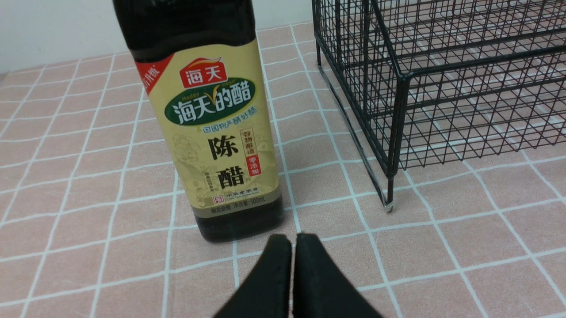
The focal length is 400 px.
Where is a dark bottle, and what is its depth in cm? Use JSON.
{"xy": [189, 36], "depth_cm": 18.1}
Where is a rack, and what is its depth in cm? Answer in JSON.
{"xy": [419, 55], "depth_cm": 46.3}
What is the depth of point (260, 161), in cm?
24.5
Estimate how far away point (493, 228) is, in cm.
27.8
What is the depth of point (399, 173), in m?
0.327
